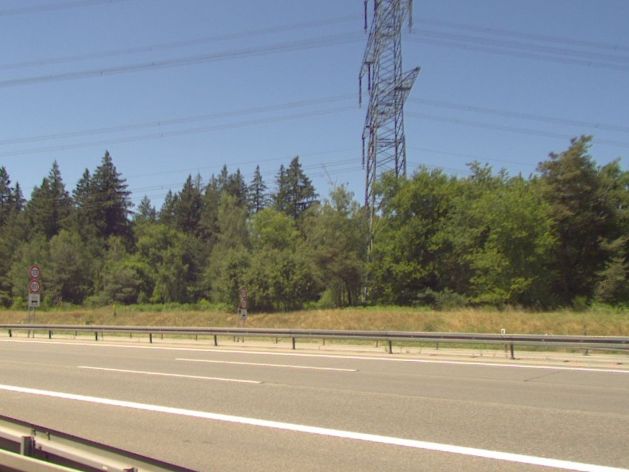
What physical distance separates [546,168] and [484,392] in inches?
2338

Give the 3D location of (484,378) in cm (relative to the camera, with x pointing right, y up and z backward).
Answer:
(360, -301, -1520)

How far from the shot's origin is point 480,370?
56.3 feet

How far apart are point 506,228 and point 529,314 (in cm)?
914

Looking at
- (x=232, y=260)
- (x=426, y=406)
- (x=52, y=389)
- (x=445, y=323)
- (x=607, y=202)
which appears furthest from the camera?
(x=232, y=260)

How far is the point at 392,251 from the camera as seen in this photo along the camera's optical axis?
6914cm

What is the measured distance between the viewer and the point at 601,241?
66400 millimetres

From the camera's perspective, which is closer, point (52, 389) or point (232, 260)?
point (52, 389)

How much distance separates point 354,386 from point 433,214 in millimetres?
58950

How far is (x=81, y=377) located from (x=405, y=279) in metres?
55.4

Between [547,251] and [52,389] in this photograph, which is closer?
[52,389]

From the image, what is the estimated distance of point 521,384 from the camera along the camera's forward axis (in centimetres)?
1408

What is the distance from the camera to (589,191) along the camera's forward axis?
67350 millimetres

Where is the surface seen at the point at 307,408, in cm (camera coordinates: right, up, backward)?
(-11, -253, -1009)

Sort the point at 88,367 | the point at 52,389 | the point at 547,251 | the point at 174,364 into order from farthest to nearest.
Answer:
the point at 547,251
the point at 174,364
the point at 88,367
the point at 52,389

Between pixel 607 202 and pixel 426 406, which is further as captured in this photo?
pixel 607 202

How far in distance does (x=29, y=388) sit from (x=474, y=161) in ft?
198

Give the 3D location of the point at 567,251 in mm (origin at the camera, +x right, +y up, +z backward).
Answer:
(22524, -1553, -66716)

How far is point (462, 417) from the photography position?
9.52m

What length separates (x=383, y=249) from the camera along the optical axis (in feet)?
234

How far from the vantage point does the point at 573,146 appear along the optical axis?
67.3 meters

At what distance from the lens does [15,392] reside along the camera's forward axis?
11.3m

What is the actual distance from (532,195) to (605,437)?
55782 millimetres
